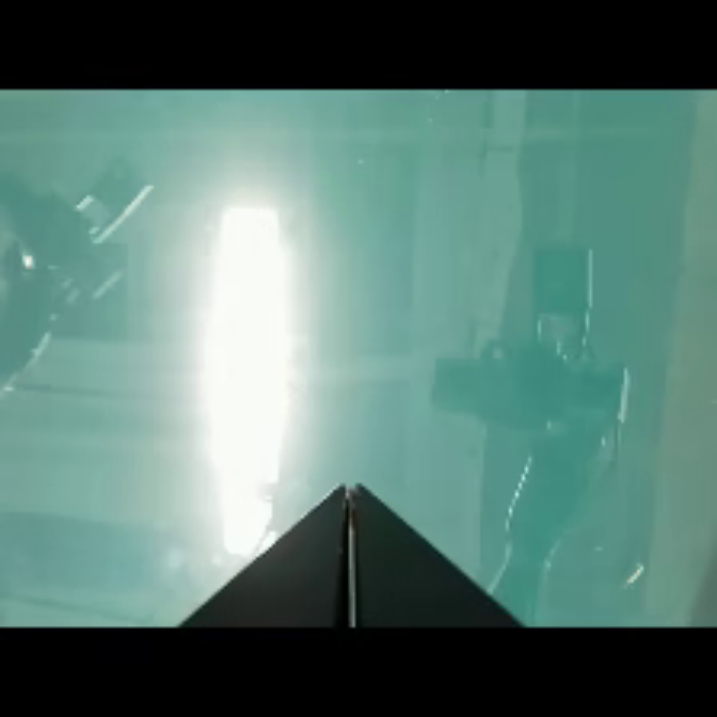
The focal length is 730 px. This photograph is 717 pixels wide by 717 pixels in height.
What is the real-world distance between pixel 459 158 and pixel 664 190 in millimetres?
87

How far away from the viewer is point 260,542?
378mm

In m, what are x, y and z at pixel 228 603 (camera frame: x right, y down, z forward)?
(-0.012, 0.031, 0.110)

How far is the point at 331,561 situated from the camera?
4.96 inches

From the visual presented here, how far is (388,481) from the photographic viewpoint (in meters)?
0.355

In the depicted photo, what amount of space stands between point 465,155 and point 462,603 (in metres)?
0.262

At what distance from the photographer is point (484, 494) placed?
0.343 metres

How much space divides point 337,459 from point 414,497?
0.042 meters

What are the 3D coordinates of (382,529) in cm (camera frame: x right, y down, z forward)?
(1.4, 2.6, 14.3)

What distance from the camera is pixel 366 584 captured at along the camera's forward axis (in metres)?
0.137

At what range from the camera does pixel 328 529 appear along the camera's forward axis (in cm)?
14.1

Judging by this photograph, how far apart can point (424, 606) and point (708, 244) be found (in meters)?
0.265

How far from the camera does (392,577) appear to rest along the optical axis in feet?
0.408

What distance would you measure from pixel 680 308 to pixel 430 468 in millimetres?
128

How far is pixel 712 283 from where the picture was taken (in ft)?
1.015

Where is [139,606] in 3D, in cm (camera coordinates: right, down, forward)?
(-9.5, 11.5, 40.4)

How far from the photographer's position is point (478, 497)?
13.55 inches
